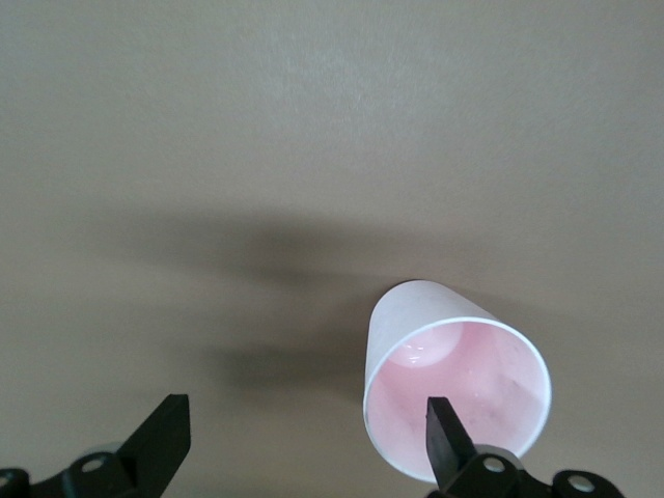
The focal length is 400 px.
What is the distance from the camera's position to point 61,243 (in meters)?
0.22

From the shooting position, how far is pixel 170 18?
0.20 metres

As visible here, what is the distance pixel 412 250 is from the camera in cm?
23.0

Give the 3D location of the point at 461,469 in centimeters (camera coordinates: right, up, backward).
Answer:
(3.4, -5.9, -10.9)

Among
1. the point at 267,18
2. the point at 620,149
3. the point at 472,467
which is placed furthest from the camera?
the point at 620,149

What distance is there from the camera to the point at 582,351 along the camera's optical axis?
0.25m

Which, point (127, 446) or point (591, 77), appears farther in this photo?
point (591, 77)

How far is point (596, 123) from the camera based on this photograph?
216 mm

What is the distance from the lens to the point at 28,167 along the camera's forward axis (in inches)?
8.41

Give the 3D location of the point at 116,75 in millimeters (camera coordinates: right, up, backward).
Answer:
(-112, 91, -204)

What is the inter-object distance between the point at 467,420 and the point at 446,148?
14.0 centimetres

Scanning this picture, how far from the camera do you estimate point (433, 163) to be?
219 mm

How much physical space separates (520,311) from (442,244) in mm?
65

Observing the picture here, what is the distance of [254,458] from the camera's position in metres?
0.26

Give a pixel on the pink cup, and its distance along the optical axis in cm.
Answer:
(467, 352), 22.7 cm

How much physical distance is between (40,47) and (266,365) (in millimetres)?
206

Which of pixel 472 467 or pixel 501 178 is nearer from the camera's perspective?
pixel 472 467

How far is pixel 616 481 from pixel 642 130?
0.23 meters
